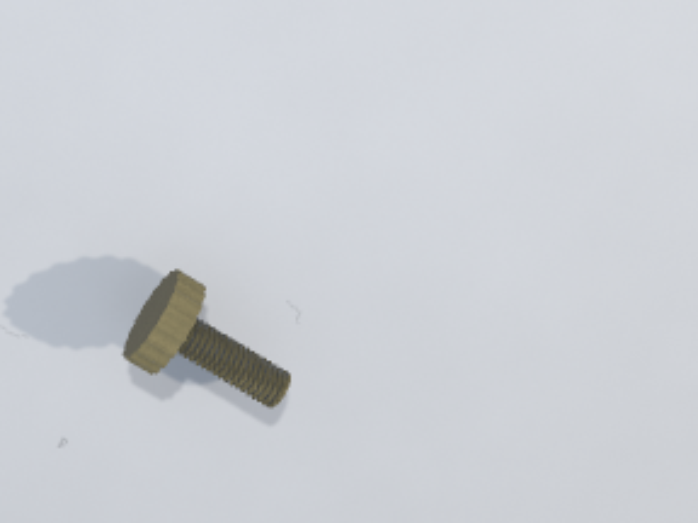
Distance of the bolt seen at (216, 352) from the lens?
19.4 cm
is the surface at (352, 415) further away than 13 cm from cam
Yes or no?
yes
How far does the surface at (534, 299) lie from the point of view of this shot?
21.6 cm
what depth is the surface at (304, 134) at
19.7 cm
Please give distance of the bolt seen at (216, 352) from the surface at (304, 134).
4.3 cm
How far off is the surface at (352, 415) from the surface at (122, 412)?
4.6 cm
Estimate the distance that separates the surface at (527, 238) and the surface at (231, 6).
7.3 cm
